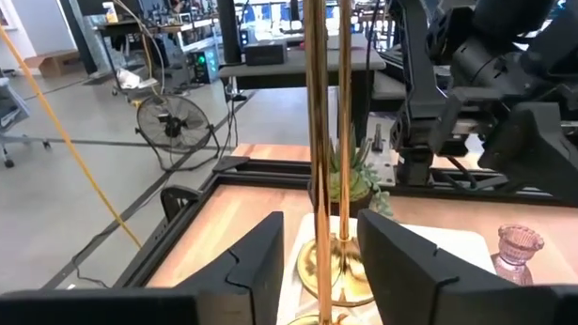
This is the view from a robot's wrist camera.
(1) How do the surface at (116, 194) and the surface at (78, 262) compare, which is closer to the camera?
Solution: surface at (78, 262)
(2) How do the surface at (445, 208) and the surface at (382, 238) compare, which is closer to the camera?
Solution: surface at (382, 238)
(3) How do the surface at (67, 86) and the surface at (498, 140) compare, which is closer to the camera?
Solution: surface at (498, 140)
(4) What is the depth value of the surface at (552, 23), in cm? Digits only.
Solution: 22.6
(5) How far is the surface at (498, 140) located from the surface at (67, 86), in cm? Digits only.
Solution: 589.9
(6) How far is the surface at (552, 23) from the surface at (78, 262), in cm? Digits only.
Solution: 203.6
